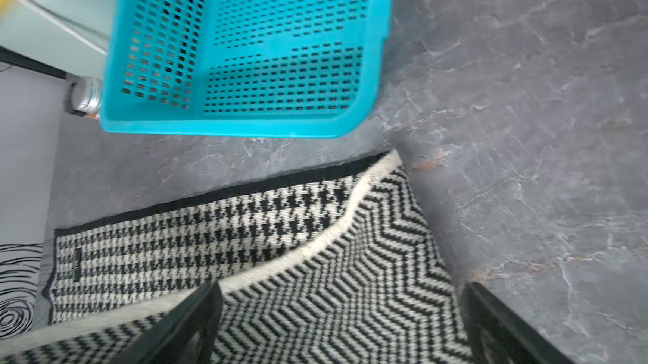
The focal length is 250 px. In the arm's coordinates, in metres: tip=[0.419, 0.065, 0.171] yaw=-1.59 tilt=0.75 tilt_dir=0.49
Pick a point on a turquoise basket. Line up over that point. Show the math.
Turquoise basket: pixel (250, 31)
Spot straight below the gripper: (412, 240)
Offset right in the image: about -0.214 m
Offset up in the image: about 0.254 m
Image right, in the arm's axes = (cos(yaw), sin(yaw)) = (cos(-1.59), sin(-1.59)) = (-0.019, -1.000)
Image up, in the arm's axes = (-sin(yaw), cos(yaw)) = (1.000, -0.019)
Move = offset right * image right + offset up * image up = -0.214 * (-0.019, -1.000) + 0.254 * (1.000, -0.019) = (0.258, 0.209) m
New position = tip + move = (0.419, 0.065) + (0.258, 0.209) = (0.677, 0.274) m
Length of the move = sqrt(0.258^2 + 0.209^2) = 0.332 m
Lined up before the move (within 0.02 m)? 0.332 >= 0.02, so no
